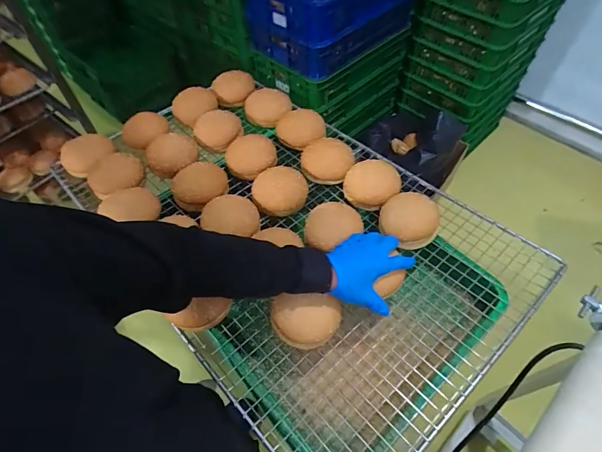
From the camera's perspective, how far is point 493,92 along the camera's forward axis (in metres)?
1.600

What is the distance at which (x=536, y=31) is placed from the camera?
1.471m

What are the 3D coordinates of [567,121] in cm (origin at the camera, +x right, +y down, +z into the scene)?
(146.6, -57.5, 197.9)

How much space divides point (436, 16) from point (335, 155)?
43.98 inches

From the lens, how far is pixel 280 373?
0.545m

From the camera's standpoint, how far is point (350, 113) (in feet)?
5.311

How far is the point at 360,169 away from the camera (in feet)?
2.386

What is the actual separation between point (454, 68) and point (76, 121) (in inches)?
59.96

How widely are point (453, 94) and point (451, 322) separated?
1.349 m

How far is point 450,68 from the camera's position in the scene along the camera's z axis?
1557mm

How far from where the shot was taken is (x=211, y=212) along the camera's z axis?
0.681 metres

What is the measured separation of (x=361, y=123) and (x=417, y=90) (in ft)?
1.076

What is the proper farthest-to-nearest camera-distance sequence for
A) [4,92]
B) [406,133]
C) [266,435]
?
[406,133] > [4,92] > [266,435]

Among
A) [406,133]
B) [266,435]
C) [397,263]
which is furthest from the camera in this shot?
[406,133]

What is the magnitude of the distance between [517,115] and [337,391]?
2.140 meters

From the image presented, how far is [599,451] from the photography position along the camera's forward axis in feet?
1.296

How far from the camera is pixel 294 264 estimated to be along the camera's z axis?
499mm

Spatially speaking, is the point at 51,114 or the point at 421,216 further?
the point at 51,114

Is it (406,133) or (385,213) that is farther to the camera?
(406,133)

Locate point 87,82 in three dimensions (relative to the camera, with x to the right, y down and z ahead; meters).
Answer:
(-1.195, -0.801, 2.021)

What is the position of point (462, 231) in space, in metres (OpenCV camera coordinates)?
(0.295, 0.011, 0.659)

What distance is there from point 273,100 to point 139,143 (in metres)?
0.318

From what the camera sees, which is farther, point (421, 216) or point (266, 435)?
point (421, 216)
